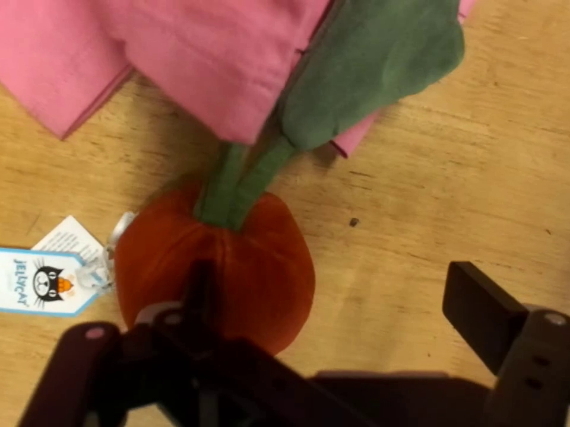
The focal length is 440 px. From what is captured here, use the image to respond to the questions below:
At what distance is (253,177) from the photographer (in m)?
0.17

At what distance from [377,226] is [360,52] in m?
0.10

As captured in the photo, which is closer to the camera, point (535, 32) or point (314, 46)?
point (314, 46)

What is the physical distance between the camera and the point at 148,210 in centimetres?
18.0

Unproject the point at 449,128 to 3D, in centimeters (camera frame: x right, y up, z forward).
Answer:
(7.9, 4.1, 21.9)

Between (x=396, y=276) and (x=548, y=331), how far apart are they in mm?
115

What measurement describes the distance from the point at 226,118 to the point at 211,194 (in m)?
0.04

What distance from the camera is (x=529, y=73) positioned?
21.9 centimetres

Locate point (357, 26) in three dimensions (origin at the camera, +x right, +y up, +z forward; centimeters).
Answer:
(2.3, 6.0, 14.3)

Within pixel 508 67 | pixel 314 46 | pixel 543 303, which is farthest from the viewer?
pixel 543 303

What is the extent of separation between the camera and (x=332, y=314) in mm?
229

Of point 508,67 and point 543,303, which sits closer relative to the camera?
point 508,67

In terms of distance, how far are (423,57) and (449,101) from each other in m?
0.06

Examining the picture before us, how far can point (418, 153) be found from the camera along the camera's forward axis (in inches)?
8.61

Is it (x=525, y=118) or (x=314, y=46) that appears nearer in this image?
(x=314, y=46)

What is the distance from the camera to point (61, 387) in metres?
0.09

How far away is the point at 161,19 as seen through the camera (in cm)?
13.4

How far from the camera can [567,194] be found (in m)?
0.24

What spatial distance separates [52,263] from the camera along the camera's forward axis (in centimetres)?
20.0

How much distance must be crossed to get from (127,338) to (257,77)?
0.09 metres

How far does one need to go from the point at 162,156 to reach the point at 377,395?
14.6 centimetres

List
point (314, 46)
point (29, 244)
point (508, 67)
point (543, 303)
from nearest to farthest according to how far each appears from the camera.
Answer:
point (314, 46) < point (29, 244) < point (508, 67) < point (543, 303)

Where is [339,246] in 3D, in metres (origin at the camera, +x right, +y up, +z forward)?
(0.027, -0.017, 0.222)
